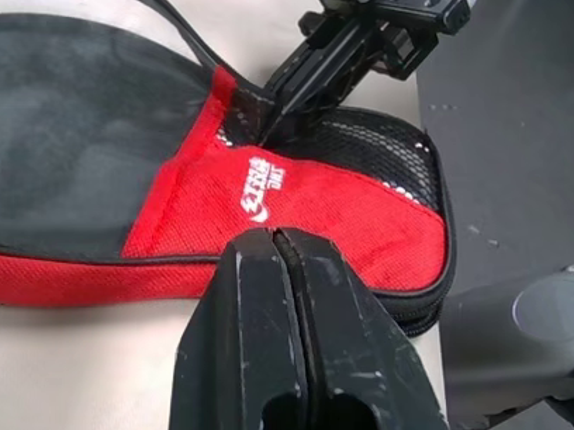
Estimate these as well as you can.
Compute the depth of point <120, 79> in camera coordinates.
about 245 mm
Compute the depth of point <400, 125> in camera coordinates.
about 256 mm
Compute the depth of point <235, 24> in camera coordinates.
about 322 mm
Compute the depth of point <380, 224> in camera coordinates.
about 214 mm
